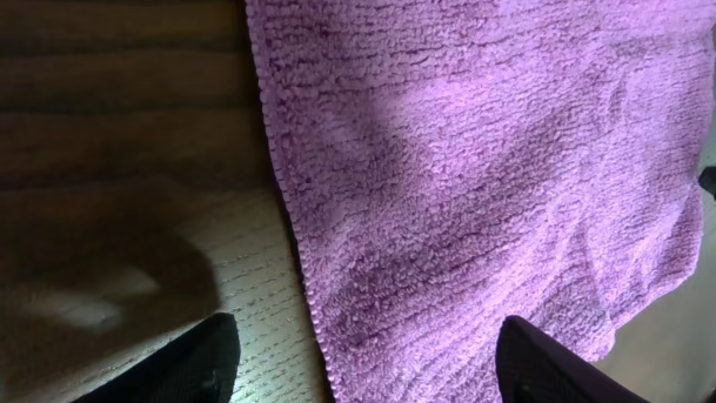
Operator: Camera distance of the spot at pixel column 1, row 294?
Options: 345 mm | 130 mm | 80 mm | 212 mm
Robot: 80 mm
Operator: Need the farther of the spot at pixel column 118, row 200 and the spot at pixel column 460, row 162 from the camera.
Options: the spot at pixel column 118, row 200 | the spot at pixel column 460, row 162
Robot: the spot at pixel column 460, row 162
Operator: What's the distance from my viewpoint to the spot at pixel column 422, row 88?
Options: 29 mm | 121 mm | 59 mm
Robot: 121 mm
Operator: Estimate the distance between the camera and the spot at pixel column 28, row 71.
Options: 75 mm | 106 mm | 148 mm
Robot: 75 mm
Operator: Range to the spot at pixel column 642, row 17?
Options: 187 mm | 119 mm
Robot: 187 mm
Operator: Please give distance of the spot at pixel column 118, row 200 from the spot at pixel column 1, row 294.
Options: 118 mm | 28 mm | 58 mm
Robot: 28 mm
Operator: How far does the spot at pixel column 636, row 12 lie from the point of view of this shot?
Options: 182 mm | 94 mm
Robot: 182 mm
